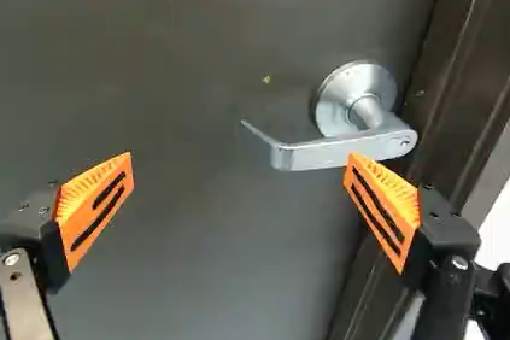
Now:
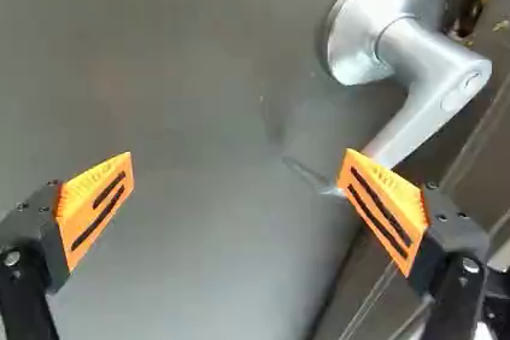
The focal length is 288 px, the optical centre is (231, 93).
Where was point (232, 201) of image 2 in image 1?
[246, 213]
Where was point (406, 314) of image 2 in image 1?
[386, 316]
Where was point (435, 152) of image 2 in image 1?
hidden
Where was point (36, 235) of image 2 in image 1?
on the gripper
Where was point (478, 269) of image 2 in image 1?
on the gripper
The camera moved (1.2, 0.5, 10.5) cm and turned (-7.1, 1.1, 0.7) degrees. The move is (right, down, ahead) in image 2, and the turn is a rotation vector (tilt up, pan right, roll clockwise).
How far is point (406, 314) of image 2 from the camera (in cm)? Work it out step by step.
Same point in image 1: (386, 316)
Lens distortion: small
Corrected for the turn = (386, 316) rotated by (7.1, -1.1, -0.7) degrees = (369, 260)
Shift in y = 260 - 314 = -54 px
Pixels from centre = 260 - 93 = 167 px
Depth = (focal length * move down - pixels from centre * move ahead) / shift = (288 * 0.5 - 167 * 10.5) / (-54) = (144 - 1753.5) / (-54) = -1609.5 / (-54) = 29.8 cm
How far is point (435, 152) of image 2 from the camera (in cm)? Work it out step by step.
Same point in image 1: hidden, so can't triangulate
Depth: about 23.4 cm
